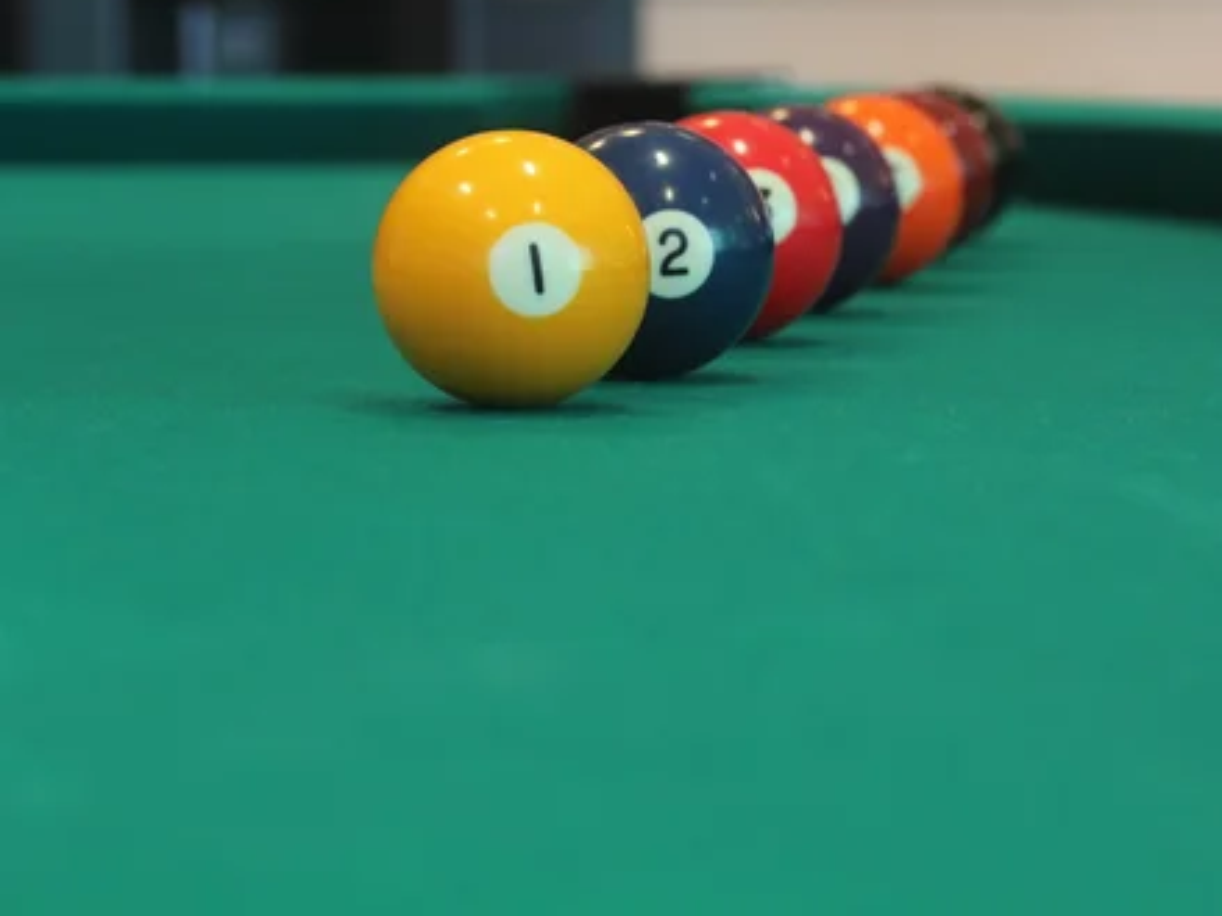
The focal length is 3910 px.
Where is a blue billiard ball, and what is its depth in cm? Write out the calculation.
Position in the image: (688, 246)
Endpoints: (669, 123), (708, 363)
Apparent size = √((708 - 669)² + (363 - 123)²) = 243 px
True size ≈ 5.5 cm
Depth = focal length × true size / apparent size = 3910 × 5.5 / 243 = 88.5 cm
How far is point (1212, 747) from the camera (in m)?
0.58
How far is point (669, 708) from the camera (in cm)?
59.2
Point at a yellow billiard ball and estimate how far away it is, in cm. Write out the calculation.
Position in the image: (510, 268)
Endpoints: (402, 182), (619, 357)
Apparent size = √((619 - 402)² + (357 - 182)²) = 279 px
True size ≈ 5.9 cm
Depth = focal length × true size / apparent size = 3910 × 5.9 / 279 = 82.7 cm
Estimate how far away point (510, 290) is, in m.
0.82
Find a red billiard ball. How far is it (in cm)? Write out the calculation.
Position in the image: (786, 210)
Endpoints: (752, 115), (811, 307)
Apparent size = √((811 - 752)² + (307 - 115)²) = 201 px
True size ≈ 4.9 cm
Depth = focal length × true size / apparent size = 3910 × 4.9 / 201 = 95.3 cm
